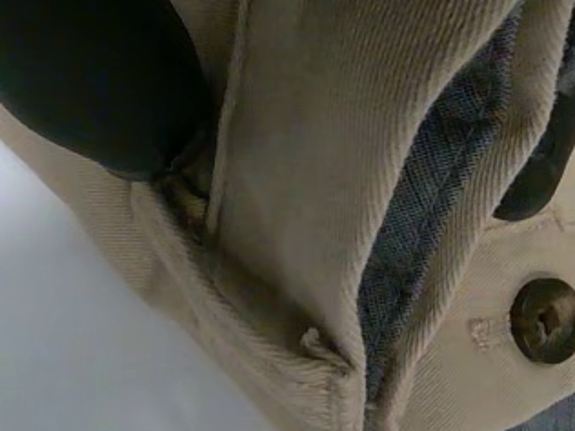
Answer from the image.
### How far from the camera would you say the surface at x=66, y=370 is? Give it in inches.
5.4 inches.

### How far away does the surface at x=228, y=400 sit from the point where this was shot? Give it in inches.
5.7 inches.

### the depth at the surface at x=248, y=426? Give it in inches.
5.7 inches.

